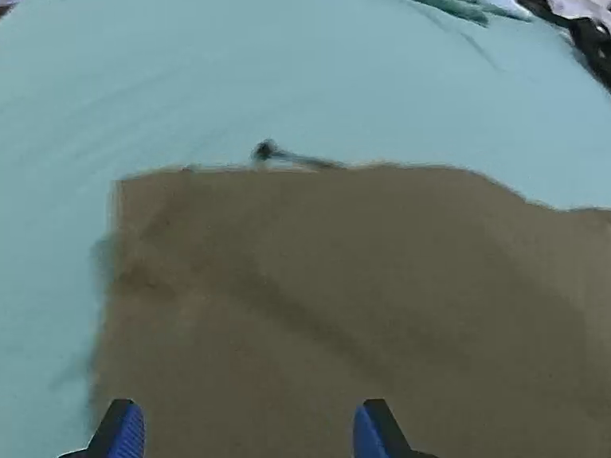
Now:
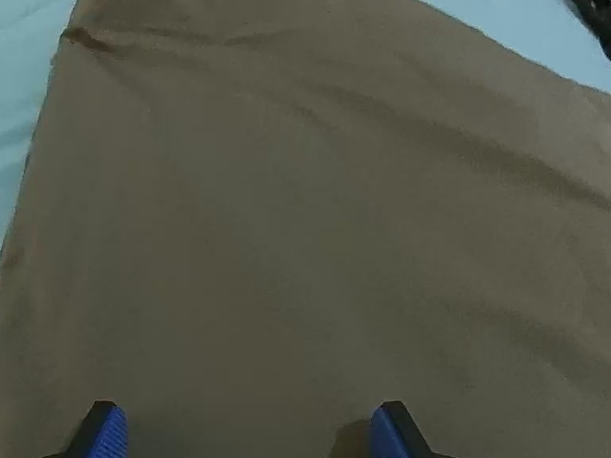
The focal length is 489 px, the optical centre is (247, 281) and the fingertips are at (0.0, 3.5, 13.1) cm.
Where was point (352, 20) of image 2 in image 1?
[380, 195]
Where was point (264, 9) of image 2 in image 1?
[295, 190]
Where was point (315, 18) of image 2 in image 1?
[345, 196]
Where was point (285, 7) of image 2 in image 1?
[316, 188]
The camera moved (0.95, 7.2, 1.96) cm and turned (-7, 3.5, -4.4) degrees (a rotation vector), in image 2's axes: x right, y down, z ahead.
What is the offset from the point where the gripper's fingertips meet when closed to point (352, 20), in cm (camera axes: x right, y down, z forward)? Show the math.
Same point in image 1: (380, 195)
Lens distortion: too large to triangulate
Depth: about 25.7 cm
Right of the camera: about 6.3 cm
Down from the camera: about -15.6 cm
Offset = (right, down, depth) - fingertips = (6.3, -15.6, 25.7) - (0.0, 3.5, 13.1) = (6.3, -19.1, 12.6) cm
If I closed now, would that point be between the fingertips? no
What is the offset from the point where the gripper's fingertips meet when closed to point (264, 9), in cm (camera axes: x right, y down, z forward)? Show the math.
Same point in image 1: (295, 190)
Lens distortion: too large to triangulate
Depth: about 24.6 cm
Right of the camera: about 0.9 cm
Down from the camera: about -15.3 cm
Offset = (right, down, depth) - fingertips = (0.9, -15.3, 24.6) - (0.0, 3.5, 13.1) = (0.9, -18.8, 11.5) cm
If I closed now, would that point be between the fingertips? no
